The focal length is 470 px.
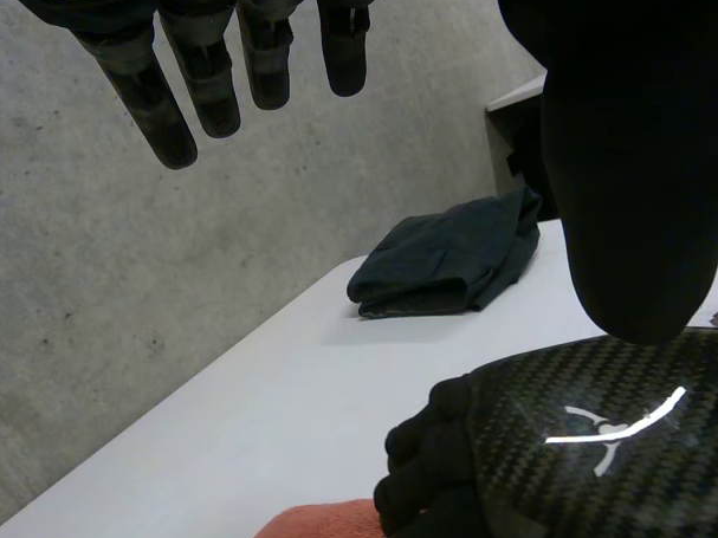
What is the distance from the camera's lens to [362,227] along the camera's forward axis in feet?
3.473

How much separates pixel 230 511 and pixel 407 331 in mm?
270

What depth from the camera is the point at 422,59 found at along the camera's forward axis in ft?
4.434

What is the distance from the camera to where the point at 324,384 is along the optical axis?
506 millimetres

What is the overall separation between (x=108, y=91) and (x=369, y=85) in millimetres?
647

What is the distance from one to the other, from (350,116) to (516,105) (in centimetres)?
97.6

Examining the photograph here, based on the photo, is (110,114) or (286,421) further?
(110,114)

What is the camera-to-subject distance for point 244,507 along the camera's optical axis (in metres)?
0.368

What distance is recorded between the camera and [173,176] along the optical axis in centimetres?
71.5

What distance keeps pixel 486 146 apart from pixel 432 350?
4.353 ft

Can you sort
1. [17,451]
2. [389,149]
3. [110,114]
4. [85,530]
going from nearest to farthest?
[85,530], [17,451], [110,114], [389,149]

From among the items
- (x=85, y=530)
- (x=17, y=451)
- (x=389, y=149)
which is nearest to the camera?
(x=85, y=530)

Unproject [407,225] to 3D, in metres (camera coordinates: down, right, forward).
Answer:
(-0.064, 0.071, 0.687)

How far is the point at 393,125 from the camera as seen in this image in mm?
1198

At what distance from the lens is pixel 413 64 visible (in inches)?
51.49

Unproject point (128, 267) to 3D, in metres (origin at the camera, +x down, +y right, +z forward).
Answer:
(-0.002, -0.322, 0.646)

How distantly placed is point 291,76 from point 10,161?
0.542 metres

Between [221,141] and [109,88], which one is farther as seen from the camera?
[221,141]

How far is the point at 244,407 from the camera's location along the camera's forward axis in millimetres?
531

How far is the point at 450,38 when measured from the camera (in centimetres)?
150.4

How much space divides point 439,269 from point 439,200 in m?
0.832

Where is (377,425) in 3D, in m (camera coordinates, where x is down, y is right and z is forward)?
(0.137, 0.016, 0.404)

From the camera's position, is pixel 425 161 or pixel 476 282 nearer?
pixel 476 282
